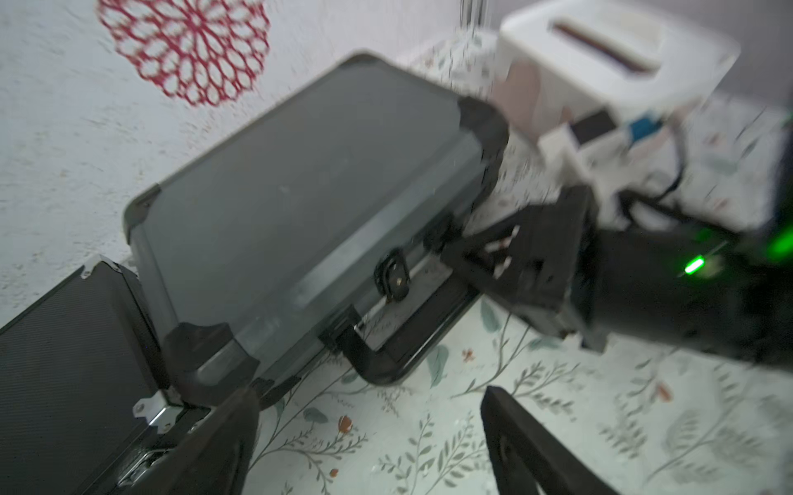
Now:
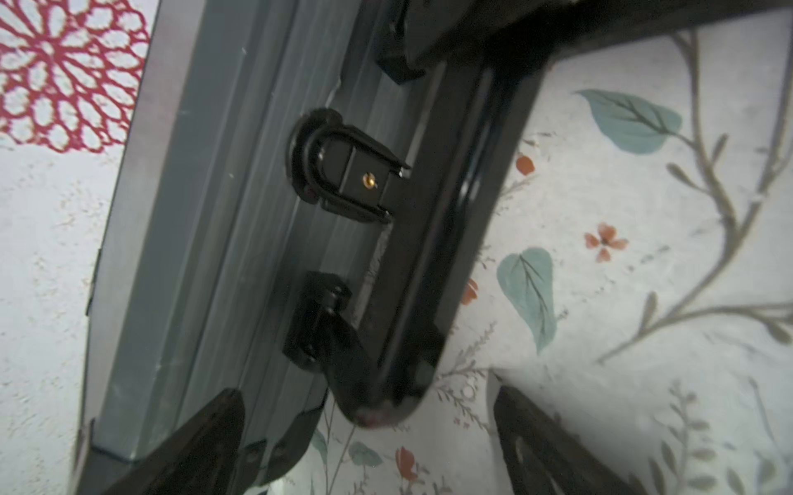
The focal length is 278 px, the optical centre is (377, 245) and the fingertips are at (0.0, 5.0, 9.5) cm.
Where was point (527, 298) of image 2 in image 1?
[434, 364]
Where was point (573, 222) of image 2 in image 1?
[461, 344]
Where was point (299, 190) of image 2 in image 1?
[376, 278]
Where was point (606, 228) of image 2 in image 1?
[470, 351]
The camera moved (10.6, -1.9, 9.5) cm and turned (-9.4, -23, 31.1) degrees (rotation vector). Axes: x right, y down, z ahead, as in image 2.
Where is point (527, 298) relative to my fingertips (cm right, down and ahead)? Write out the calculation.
Same point in image 1: (434, 364)
Lens distortion: small, but non-square pixels can throw off triangulation
Depth: about 9.2 cm
Right of the camera = (x - centre x) * depth / focal length = (527 - 377) * 9.2 / 278 = 5.0 cm
Down from the camera = (y - centre y) * depth / focal length = (298 - 245) * 9.2 / 278 = 1.8 cm
Offset = (right, down, depth) - fingertips = (5.0, 1.8, 9.2) - (0.0, 5.0, 9.5) = (5.0, -3.2, -0.3) cm
Would the fingertips close on that exact spot? no
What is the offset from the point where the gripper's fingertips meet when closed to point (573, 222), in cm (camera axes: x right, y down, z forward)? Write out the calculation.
Same point in image 1: (461, 344)
Lens distortion: small, but non-square pixels can throw off triangulation
Depth: about 8.6 cm
Right of the camera = (x - centre x) * depth / focal length = (573 - 377) * 8.6 / 278 = 6.1 cm
Down from the camera = (y - centre y) * depth / focal length = (222 - 245) * 8.6 / 278 = -0.7 cm
Offset = (right, down, depth) - fingertips = (6.1, -0.7, 8.6) - (0.0, 5.0, 9.5) = (6.1, -5.7, -0.9) cm
Would the fingertips close on that exact spot? no
